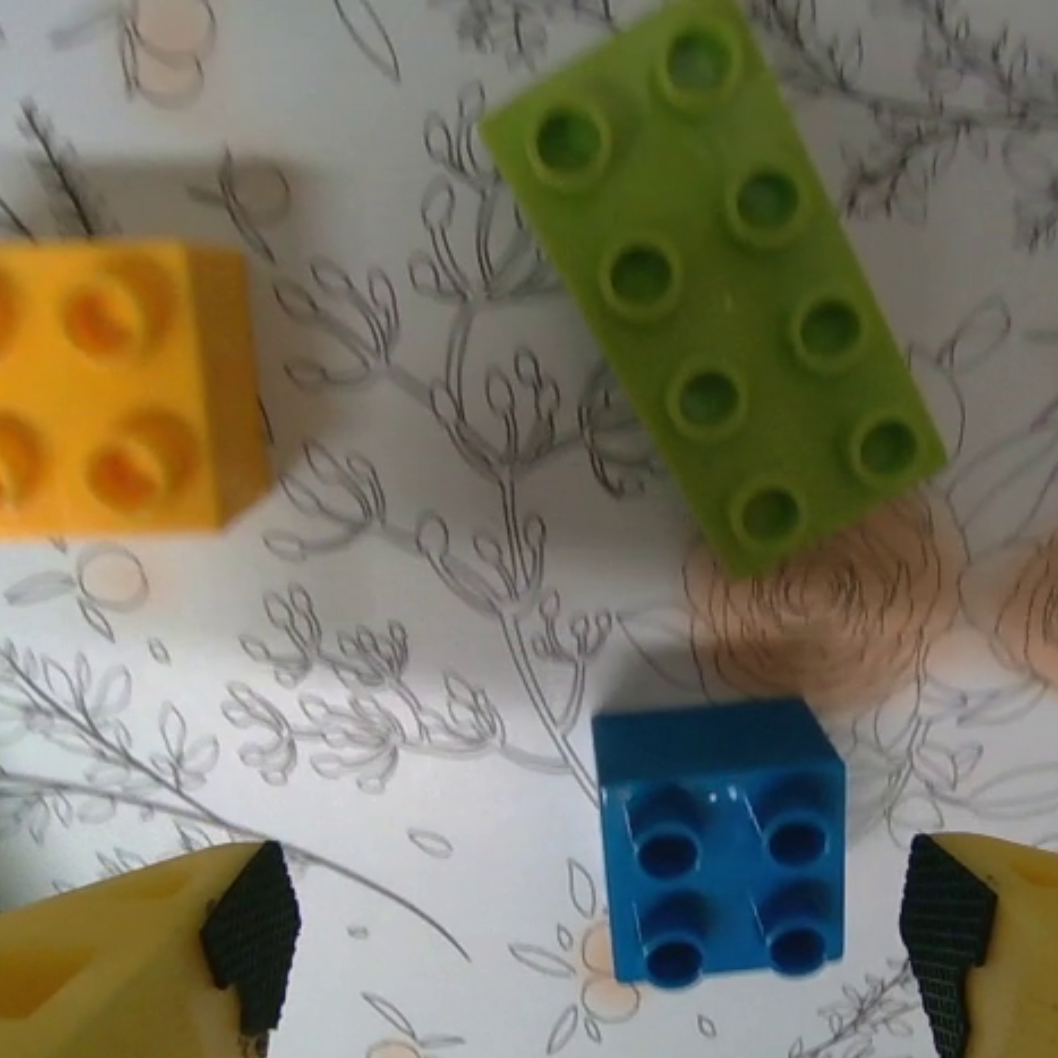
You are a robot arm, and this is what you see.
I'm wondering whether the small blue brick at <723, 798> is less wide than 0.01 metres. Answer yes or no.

no

